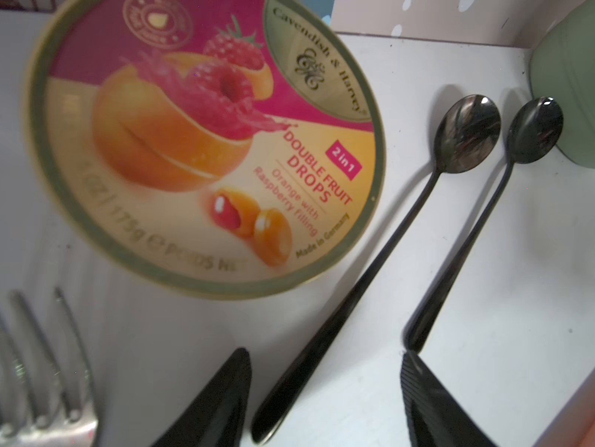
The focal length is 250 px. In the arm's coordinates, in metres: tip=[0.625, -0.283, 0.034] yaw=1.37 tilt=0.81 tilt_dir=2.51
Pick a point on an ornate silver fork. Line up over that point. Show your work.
Ornate silver fork: pixel (65, 425)
Where the gripper would land: (316, 352)
Error right in the image ~ -0.079 m
Error up in the image ~ -0.012 m
Image right, in the arm's axes = (cos(yaw), sin(yaw)) = (cos(1.37), sin(1.37)) = (0.199, 0.980)
Image up, in the arm's axes = (-sin(yaw), cos(yaw)) = (-0.980, 0.199)
Move = error right * image right + error up * image up = -0.079 * (0.199, 0.980) + (-0.012) * (-0.980, 0.199) = (-0.004, -0.080) m
Goal = tip + move = (0.625, -0.283) + (-0.004, -0.080) = (0.621, -0.363) m
Length of the move = sqrt((-0.004)**2 + (-0.080)**2) = 0.080 m
Lined up before moving (within 0.02 m)? 0.080 >= 0.02, so no
